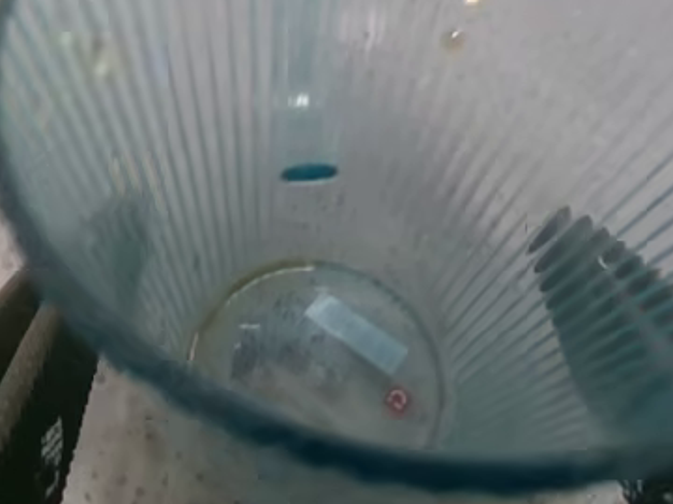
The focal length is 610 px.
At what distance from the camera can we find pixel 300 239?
166 mm

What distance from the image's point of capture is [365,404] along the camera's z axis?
0.153 metres

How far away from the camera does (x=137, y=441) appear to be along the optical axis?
5.35 inches

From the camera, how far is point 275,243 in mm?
163

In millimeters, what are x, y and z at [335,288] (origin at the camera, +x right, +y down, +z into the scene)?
(-1, 10, 167)

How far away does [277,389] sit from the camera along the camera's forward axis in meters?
0.151

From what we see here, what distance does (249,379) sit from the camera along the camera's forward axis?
0.498ft

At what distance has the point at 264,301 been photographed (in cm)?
16.3

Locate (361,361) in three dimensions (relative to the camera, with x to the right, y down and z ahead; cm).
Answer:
(0.6, 2.8, 15.8)

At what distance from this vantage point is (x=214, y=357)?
153mm

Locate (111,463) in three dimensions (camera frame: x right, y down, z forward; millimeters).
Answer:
(-51, 48, 133)

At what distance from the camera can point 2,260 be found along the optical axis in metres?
0.154
